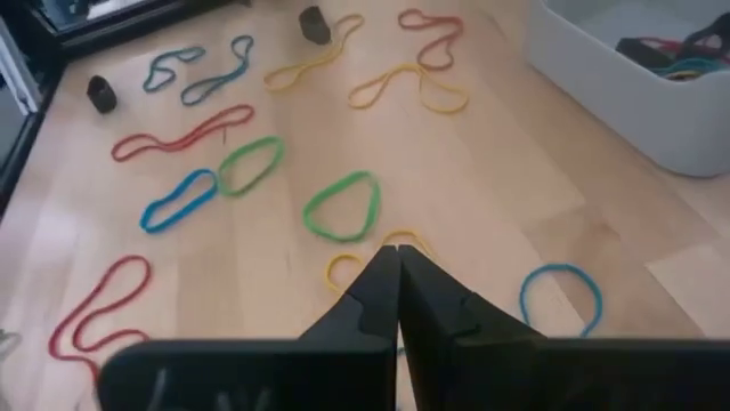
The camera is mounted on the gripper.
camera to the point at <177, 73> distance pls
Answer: 449 mm.
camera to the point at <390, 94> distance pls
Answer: 340 mm.
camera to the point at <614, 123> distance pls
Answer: 257 mm.
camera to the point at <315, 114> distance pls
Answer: 346 mm.
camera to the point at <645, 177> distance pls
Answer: 238 mm.
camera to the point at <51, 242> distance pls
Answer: 318 mm.
